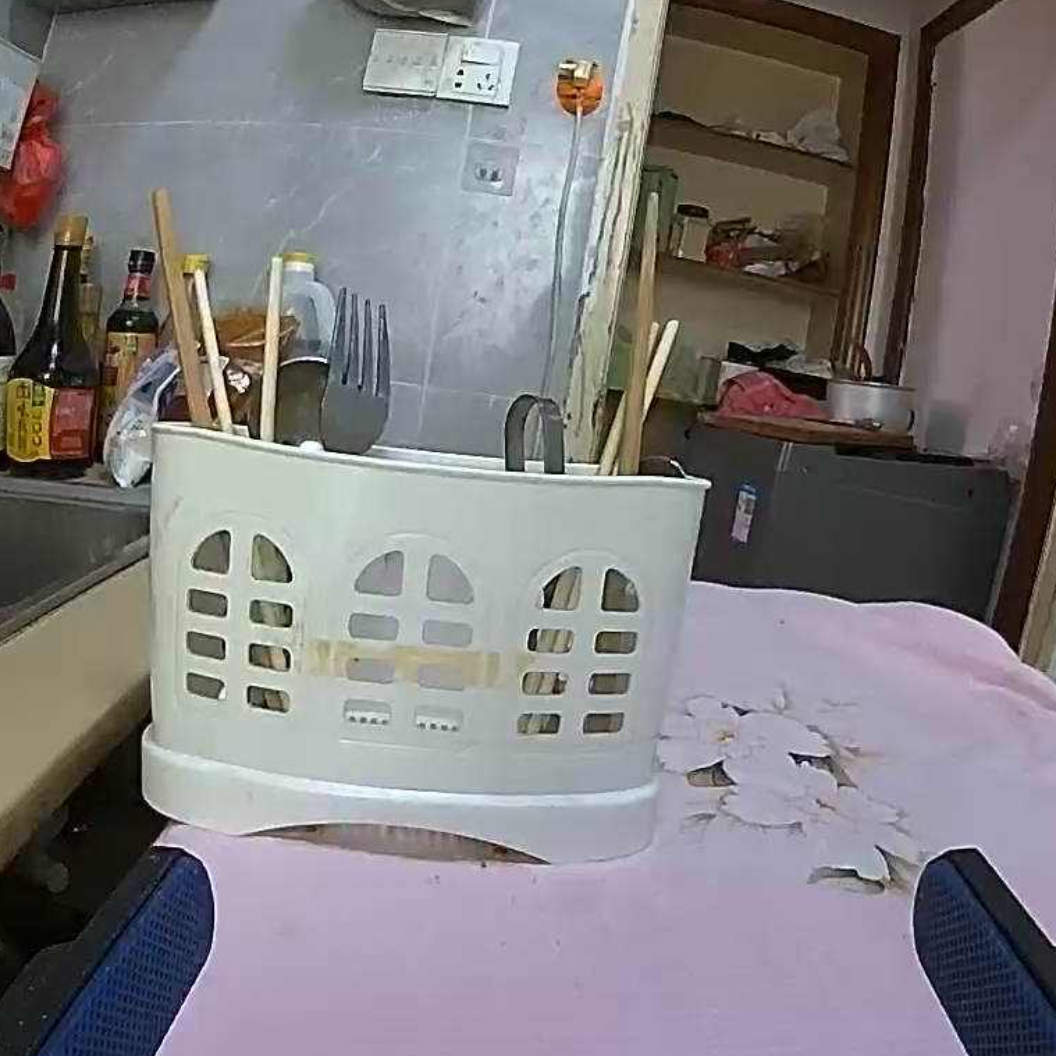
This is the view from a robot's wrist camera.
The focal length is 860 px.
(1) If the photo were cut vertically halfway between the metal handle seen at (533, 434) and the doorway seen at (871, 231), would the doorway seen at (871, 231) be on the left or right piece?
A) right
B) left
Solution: A
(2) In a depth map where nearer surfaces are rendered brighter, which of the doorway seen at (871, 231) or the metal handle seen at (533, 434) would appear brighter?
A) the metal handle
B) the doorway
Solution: A
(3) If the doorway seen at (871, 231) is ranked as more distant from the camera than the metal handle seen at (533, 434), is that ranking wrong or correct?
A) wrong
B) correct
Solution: B
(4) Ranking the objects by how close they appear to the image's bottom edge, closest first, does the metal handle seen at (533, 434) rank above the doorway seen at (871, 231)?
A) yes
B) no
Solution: A
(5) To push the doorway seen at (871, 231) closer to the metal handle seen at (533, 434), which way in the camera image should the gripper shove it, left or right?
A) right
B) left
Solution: B
